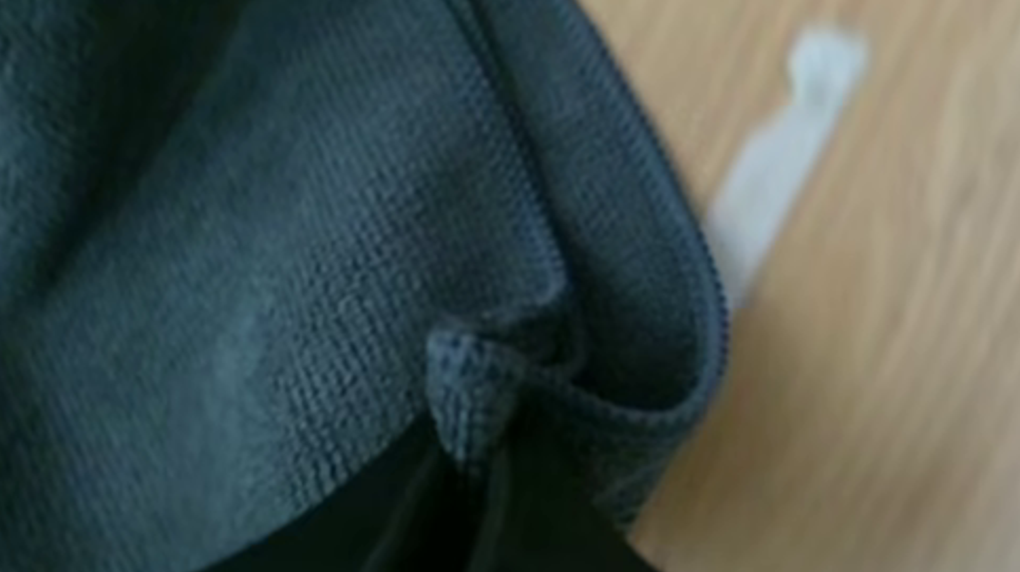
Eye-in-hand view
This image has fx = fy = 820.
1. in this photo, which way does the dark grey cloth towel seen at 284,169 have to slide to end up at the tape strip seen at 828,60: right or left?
right
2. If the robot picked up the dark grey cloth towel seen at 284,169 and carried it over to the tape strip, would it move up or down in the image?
up
